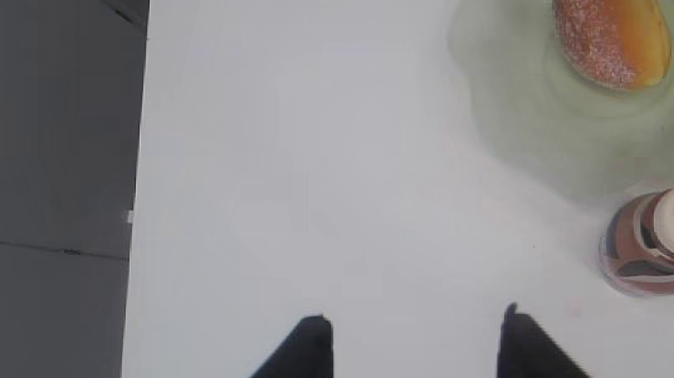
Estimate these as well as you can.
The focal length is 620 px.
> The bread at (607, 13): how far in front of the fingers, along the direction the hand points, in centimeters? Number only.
31.1
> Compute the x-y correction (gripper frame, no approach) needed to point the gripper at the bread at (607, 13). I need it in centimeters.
right by 12.6, then up by 4.0
